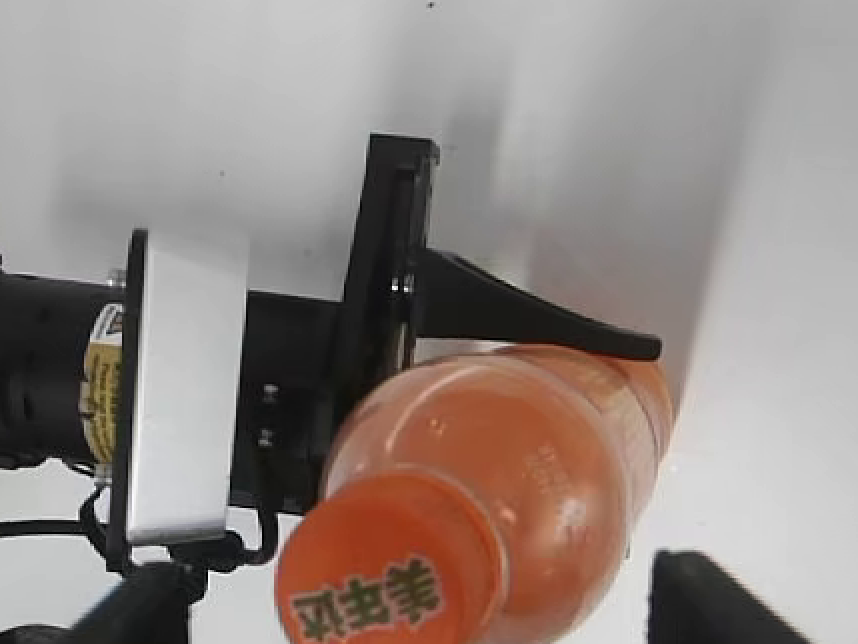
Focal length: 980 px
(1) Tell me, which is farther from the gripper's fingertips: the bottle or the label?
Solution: The label
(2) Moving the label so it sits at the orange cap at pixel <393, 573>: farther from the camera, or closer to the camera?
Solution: Closer
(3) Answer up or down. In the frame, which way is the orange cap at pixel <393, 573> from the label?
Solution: Down
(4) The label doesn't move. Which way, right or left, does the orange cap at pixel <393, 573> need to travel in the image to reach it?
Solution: Left
